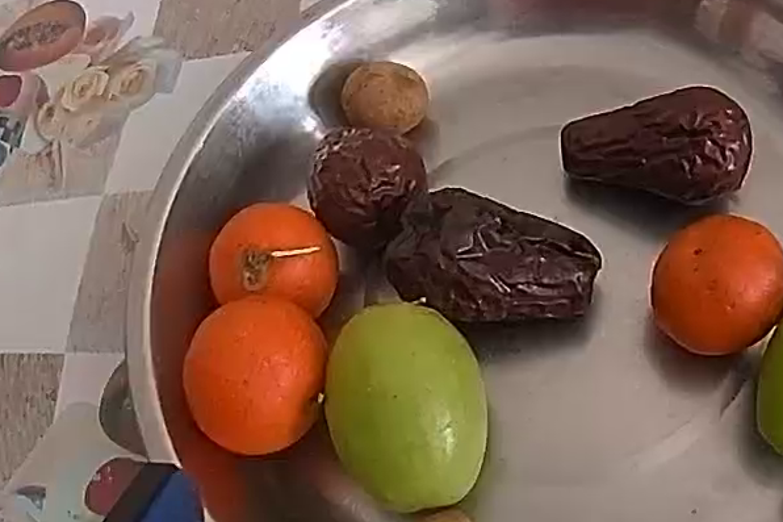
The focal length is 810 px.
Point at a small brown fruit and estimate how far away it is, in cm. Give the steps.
Location: (384, 94)
Endpoints: (343, 88), (427, 102)
Size in pixels = √((427 − 343)² + (102 − 88)²) = 85 px
True size ≈ 2.7 cm
Distance = focal length × true size / size in pixels = 810 × 2.7 / 85 = 25.7 cm
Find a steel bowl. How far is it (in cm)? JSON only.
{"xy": [632, 491], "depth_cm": 19.7}
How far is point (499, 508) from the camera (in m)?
0.199
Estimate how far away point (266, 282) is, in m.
0.207
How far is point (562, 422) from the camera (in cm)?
20.9
